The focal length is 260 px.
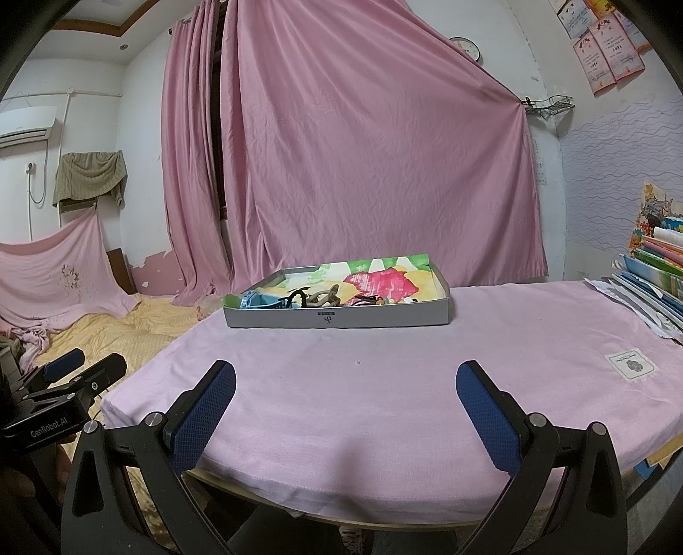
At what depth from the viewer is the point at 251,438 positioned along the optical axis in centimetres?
17.9

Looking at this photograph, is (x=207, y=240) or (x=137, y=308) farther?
(x=137, y=308)

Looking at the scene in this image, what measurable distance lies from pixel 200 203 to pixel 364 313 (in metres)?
1.498

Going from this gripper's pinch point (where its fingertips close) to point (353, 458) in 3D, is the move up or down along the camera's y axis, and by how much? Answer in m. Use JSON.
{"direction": "down", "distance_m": 0.082}

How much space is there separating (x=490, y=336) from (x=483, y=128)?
1.127 meters

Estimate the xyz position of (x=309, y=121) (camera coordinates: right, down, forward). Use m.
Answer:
(-0.166, -0.814, 1.092)

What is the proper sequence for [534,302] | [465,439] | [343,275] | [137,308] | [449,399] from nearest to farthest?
1. [465,439]
2. [449,399]
3. [534,302]
4. [343,275]
5. [137,308]

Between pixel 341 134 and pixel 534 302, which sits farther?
pixel 341 134

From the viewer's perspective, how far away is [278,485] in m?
0.139

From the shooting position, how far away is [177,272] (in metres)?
1.769

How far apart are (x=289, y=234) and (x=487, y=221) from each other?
91.1cm

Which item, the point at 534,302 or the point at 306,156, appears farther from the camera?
the point at 306,156

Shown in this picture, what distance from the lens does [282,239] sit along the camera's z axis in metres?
1.183

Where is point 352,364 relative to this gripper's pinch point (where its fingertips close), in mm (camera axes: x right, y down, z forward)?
(9, 45, 144)

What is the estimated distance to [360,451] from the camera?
0.162m

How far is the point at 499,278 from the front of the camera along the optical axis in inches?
42.81

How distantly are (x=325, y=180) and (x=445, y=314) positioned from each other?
1.003m

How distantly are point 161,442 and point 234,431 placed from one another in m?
0.160

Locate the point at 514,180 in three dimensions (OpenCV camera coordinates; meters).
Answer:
(0.784, -0.496, 0.945)

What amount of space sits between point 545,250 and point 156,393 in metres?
1.573

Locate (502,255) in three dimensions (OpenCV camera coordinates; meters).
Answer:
(0.740, -0.152, 1.055)

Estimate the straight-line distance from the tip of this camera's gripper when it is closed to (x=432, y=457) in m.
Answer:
0.100

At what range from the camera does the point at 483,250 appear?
41.10 inches

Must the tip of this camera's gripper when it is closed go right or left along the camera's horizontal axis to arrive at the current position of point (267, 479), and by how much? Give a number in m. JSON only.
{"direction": "left", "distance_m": 0.054}

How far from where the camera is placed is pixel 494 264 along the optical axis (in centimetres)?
107.3

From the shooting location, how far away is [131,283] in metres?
1.981

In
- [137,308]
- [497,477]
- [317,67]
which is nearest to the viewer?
[497,477]
